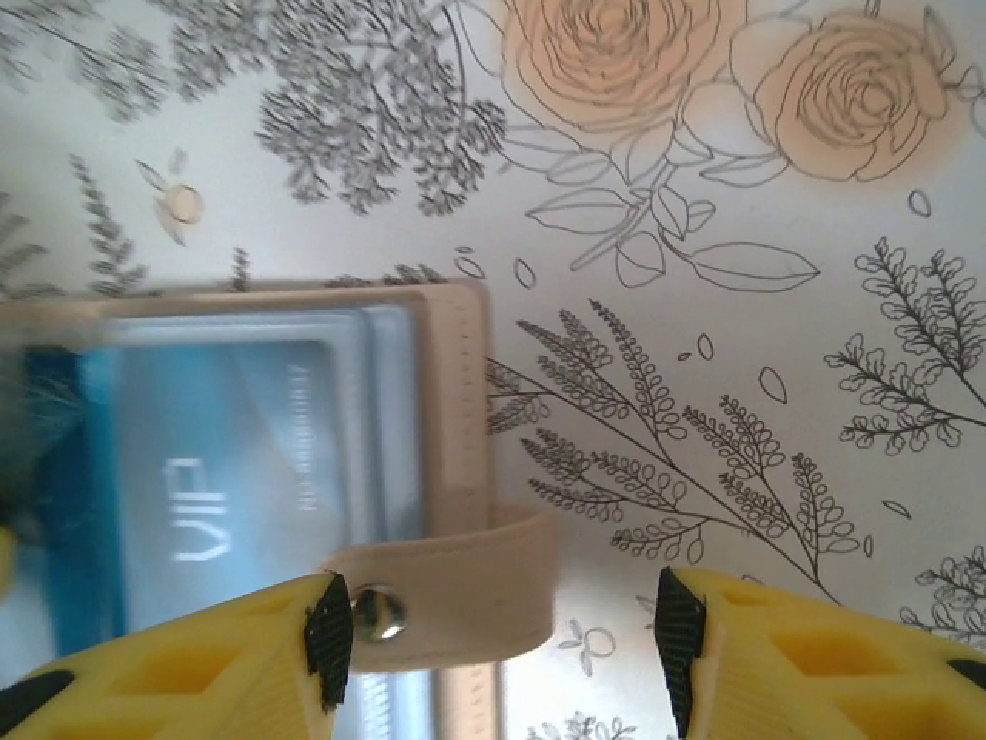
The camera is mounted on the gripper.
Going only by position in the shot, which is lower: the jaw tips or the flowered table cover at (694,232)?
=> In the shot, the jaw tips appear lower than the flowered table cover at (694,232).
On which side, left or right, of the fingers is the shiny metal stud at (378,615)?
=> The shiny metal stud at (378,615) is positioned to the gripper's left.
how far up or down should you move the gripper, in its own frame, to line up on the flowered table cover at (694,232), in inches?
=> The TCP, moving up or down in the gripper frame to center on the flowered table cover at (694,232), needs to go 1.9 in up.
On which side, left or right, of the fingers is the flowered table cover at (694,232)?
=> The flowered table cover at (694,232) is positioned to the gripper's right.
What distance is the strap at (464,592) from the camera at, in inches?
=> The camera's distance to the strap at (464,592) comes out to 3.9 in.
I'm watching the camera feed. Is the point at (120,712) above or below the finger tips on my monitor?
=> In the photo, the point at (120,712) is below the finger tips.
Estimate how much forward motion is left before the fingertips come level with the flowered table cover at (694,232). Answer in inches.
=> The axial distance from the jaws to the flowered table cover at (694,232) is 1.4 in.
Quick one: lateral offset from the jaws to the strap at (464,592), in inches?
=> To line the gripper up with the strap at (464,592), it needs to move 0.3 in left.
